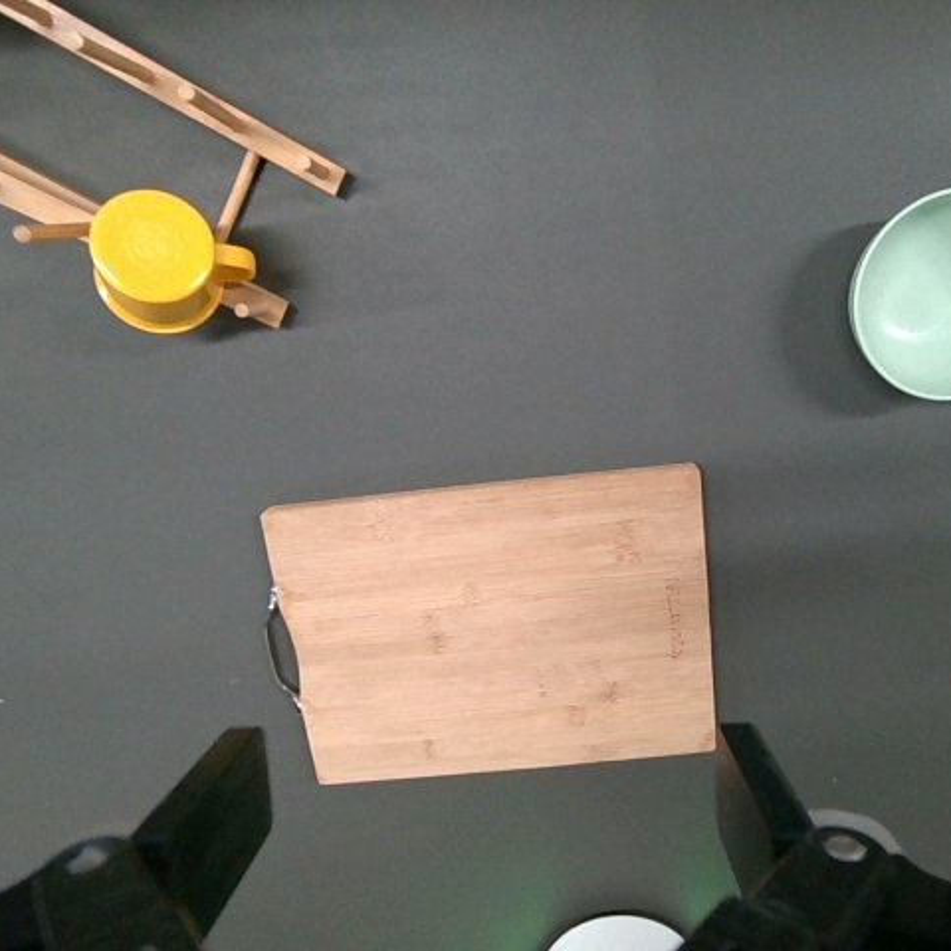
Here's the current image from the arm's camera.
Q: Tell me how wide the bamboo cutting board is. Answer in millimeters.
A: 324mm
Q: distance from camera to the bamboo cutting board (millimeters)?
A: 597mm
